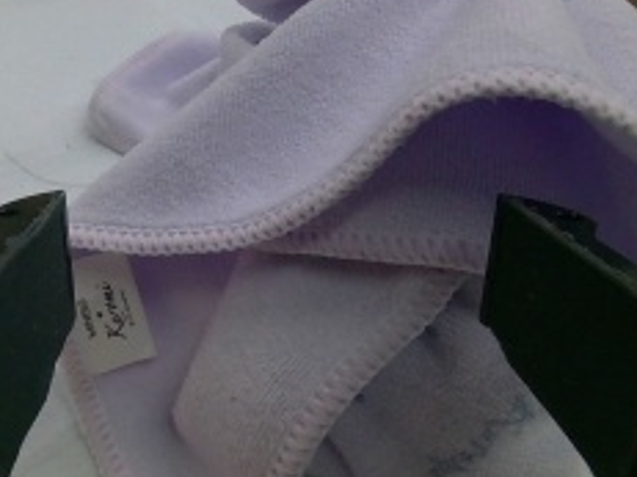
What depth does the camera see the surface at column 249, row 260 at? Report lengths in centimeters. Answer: 12.4 centimeters
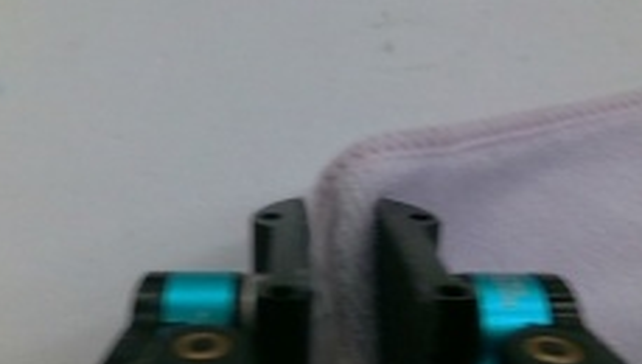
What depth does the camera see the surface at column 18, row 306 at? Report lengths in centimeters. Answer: 11.1 centimeters
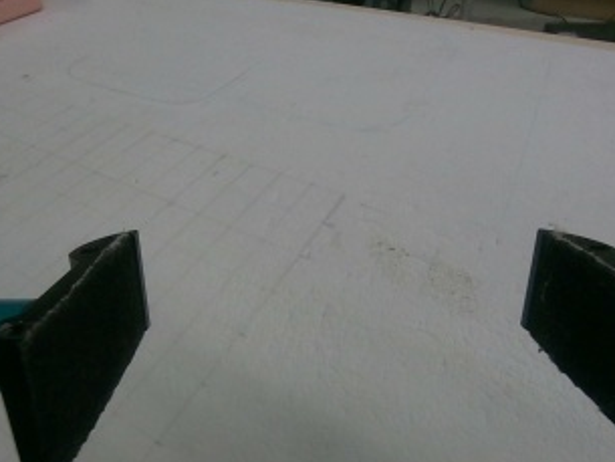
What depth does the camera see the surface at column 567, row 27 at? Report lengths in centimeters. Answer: 197.5 centimeters
